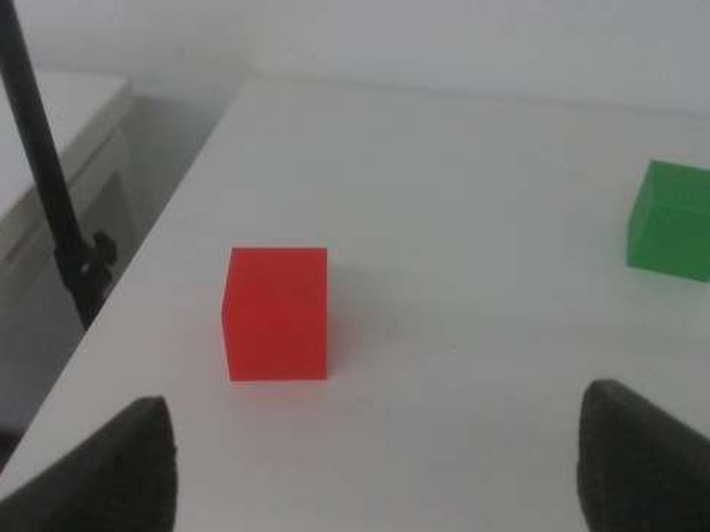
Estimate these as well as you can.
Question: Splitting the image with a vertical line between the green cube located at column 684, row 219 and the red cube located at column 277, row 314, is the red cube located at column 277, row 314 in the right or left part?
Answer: left

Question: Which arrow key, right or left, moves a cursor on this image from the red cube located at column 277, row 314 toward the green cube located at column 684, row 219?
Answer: right

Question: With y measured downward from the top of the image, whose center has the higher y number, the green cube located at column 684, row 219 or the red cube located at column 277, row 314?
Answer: the red cube

